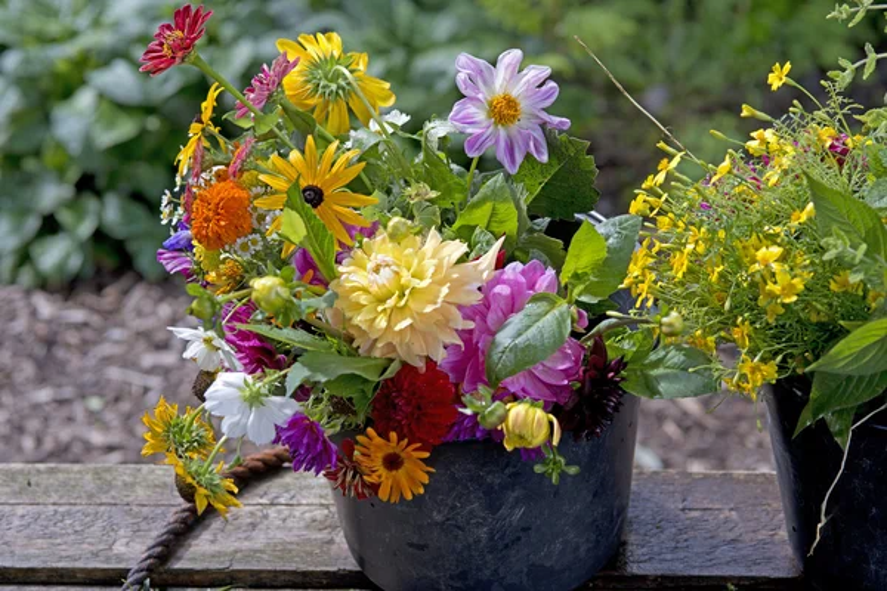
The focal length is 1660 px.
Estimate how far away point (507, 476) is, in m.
1.41
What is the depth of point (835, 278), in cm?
129.4
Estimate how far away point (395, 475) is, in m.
1.37
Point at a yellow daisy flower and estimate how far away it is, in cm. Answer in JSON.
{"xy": [318, 188], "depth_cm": 135.3}
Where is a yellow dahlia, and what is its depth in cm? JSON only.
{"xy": [408, 294], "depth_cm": 127.5}
